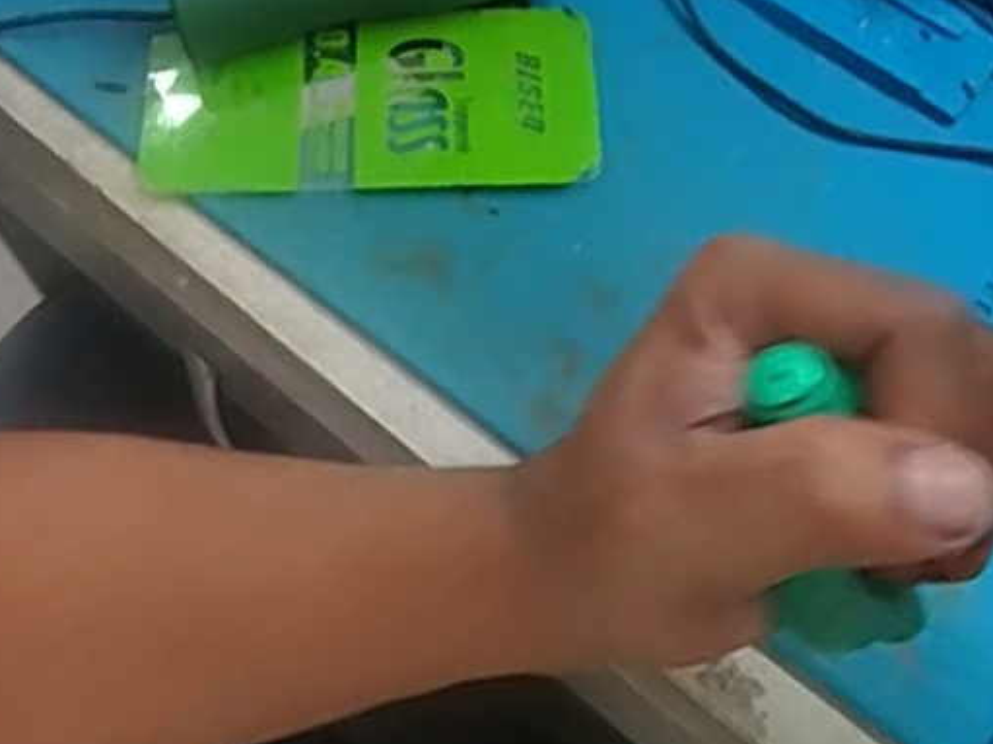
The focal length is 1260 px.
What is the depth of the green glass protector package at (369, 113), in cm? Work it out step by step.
Opposite edges: (141, 110), (598, 98)
Actual size ≈ 15.7 cm
Apparent size = √((598 - 141)² + (110 - 98)²) = 457 px
Depth = focal length × actual size / apparent size = 1260 × 15.7 / 457 = 43.3 cm
